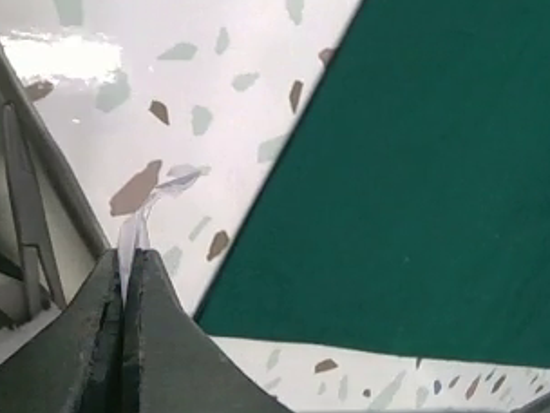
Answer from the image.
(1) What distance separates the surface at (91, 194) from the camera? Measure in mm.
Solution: Its depth is about 209 mm.
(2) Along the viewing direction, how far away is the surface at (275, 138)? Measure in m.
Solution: The depth is 0.254 m.
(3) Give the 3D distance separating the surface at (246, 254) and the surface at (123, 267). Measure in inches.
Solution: My estimate is 5.6 in.
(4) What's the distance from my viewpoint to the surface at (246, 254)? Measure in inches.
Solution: The camera is 10.7 in from the surface at (246, 254).
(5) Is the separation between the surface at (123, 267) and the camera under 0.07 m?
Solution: No.
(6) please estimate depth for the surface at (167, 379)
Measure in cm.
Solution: I'd say 8.2 cm.
